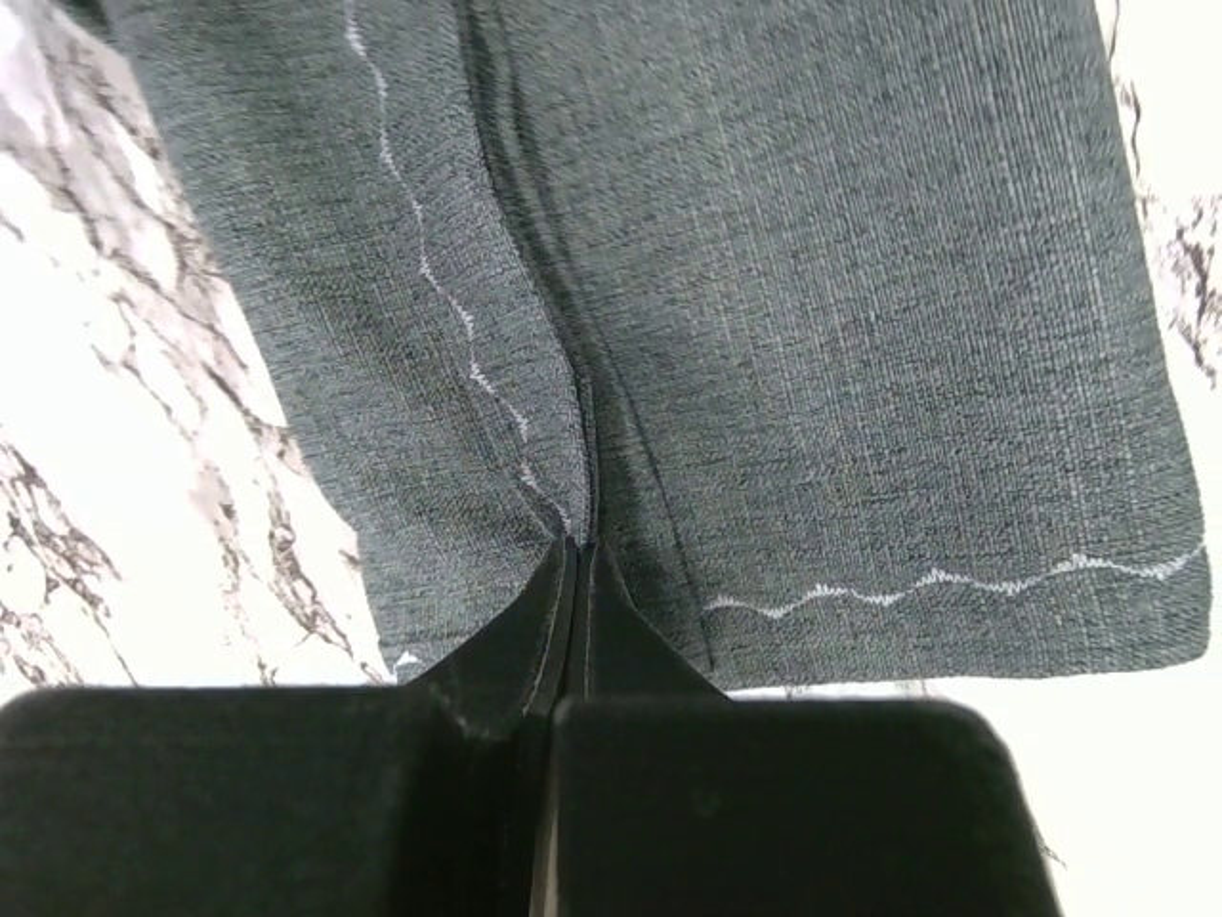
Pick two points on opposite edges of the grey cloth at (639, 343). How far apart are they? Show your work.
True size ≈ 17.9 cm
Opposite edges: (260, 343), (1159, 343)
Size in the image = 1159 − 260 = 899 px
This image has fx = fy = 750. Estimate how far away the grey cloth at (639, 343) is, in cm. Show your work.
Distance from the camera = focal length × true size ÷ size in the image = 750 × 17.9 ÷ 899 = 14.9 cm
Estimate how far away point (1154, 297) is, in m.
0.13
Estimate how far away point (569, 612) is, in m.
0.11
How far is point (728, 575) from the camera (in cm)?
15.8
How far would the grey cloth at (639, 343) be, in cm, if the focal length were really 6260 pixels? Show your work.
Distance from the camera = focal length × true size ÷ size in the image = 6260 × 17.9 ÷ 899 = 124.6 cm
